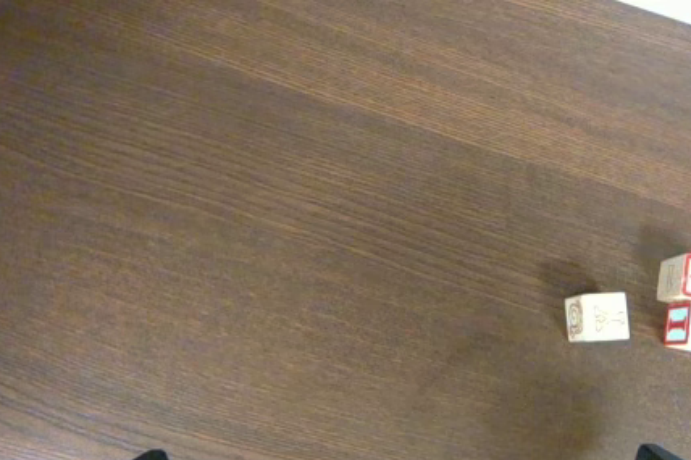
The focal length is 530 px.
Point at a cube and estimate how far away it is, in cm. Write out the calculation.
Position in the image: (596, 312)
Edges: (567, 319), (627, 315)
Apparent span = √((627 - 567)² + (319 - 315)²) = 60 px
True span ≈ 3.8 cm
Depth = focal length · true span / apparent span = 530 · 3.8 / 60 = 33.6 cm
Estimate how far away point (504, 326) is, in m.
0.367
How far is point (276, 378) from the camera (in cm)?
35.0
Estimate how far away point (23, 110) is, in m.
0.360
